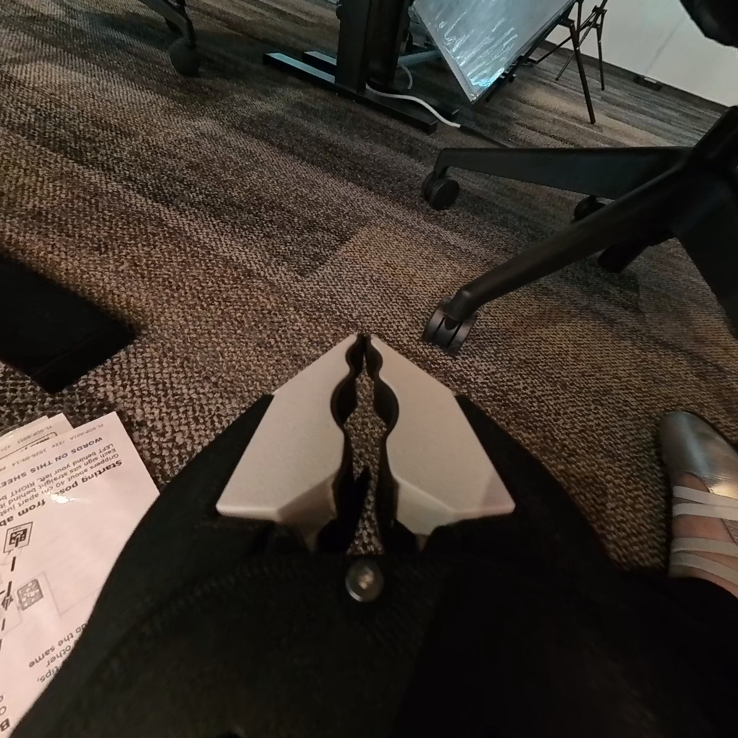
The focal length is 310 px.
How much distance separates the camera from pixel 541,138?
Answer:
114.4 centimeters
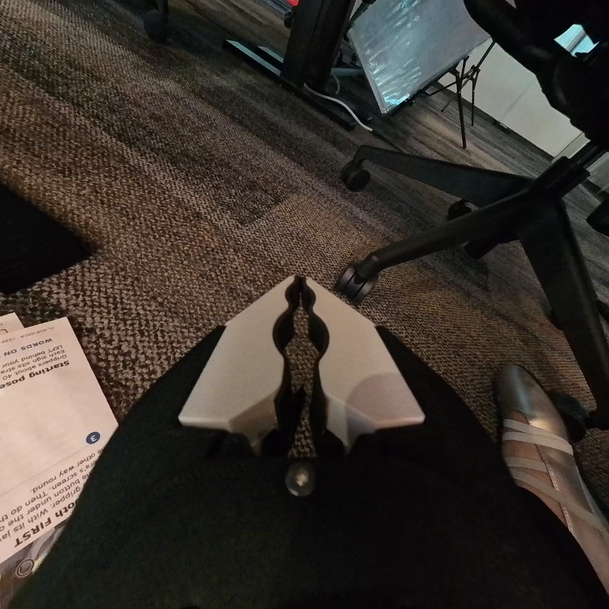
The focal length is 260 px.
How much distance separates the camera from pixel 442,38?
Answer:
85.9 centimeters
